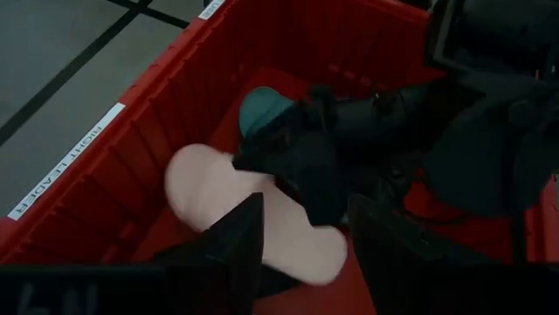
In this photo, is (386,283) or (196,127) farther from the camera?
(196,127)

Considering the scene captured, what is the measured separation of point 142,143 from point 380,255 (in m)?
0.304

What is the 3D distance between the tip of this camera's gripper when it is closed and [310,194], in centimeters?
10.3

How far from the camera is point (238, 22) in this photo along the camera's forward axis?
0.419 m

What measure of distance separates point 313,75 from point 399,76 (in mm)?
158

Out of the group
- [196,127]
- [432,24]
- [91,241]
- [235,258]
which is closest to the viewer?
[235,258]

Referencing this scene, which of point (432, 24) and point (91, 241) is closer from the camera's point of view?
point (432, 24)

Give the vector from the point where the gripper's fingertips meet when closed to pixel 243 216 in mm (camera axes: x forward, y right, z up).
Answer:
(-26, -21, 2)

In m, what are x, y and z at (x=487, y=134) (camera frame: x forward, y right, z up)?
(0.164, 0.121, 0.015)

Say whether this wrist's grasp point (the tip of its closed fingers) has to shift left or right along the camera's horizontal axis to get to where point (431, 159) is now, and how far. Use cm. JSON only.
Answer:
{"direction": "right", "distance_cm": 8.4}

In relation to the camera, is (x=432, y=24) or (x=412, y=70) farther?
(x=412, y=70)

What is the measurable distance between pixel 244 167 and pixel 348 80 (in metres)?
0.321

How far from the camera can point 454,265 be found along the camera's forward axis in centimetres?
5.6

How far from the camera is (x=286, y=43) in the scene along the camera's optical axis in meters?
0.516

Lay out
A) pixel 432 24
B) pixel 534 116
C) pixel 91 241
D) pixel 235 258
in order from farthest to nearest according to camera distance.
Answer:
pixel 91 241 > pixel 432 24 > pixel 534 116 > pixel 235 258

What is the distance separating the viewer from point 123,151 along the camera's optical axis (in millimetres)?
293

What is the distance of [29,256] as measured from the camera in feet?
0.786

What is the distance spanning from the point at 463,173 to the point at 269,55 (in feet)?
1.489

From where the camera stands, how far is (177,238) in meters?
0.410

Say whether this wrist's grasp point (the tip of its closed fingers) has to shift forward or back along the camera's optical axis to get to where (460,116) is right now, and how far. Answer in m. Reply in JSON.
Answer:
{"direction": "forward", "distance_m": 0.057}

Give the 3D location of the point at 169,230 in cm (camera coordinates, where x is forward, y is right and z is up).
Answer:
(41.4, -16.5, -10.3)

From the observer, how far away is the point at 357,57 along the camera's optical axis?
476 mm

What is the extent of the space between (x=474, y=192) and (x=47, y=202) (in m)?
0.328

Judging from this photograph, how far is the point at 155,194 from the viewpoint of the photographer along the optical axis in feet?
1.278

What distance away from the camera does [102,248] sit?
1.074ft

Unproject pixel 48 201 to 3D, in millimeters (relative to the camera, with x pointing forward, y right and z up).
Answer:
(239, -199, -35)

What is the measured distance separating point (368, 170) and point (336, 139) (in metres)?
0.040
